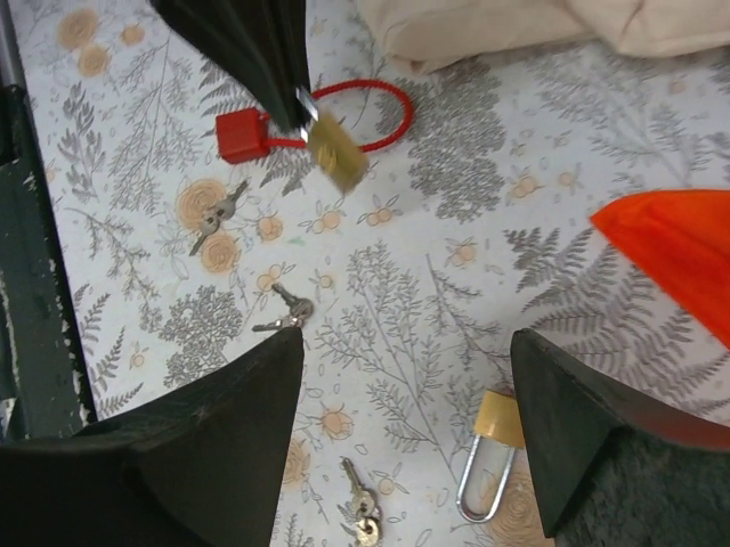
the beige cloth at (430, 33) depth along approach from the fingertips: 22.6 cm
the beige cloth at (430, 33) L-R distance from jaws: 1.3 cm to the right
lateral gap from the jaws to the small key at (363, 500): 2.6 cm to the left
camera range to the small key at (363, 500): 28.6 cm
